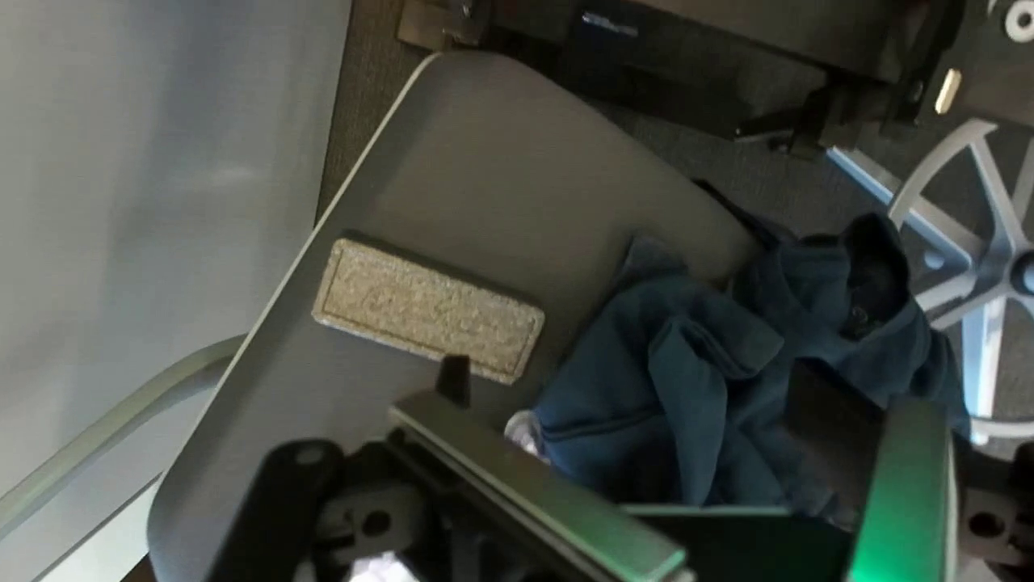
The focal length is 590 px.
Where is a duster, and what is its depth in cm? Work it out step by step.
Pixel: (427, 310)
Edge pixels: (323, 274), (535, 344)
Span in pixels = sqrt((535 - 323)^2 + (344 - 274)^2) = 223 px
True span ≈ 12.4 cm
Depth = focal length * true span / span in pixels = 590 * 12.4 / 223 = 32.8 cm
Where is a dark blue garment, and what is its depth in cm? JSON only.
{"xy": [695, 387], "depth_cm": 30.3}
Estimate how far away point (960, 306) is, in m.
0.795
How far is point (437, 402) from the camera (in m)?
0.121
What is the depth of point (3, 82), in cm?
37.6
